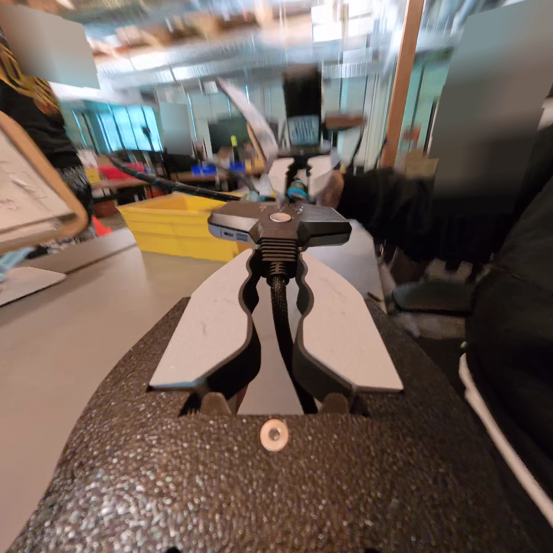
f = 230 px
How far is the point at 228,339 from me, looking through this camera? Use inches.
3.0 in

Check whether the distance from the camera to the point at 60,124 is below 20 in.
no

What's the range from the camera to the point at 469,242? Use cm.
37.1 cm

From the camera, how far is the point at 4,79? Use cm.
91.3 cm

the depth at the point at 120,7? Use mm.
3064 mm

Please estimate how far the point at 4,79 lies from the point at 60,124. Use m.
0.237 m

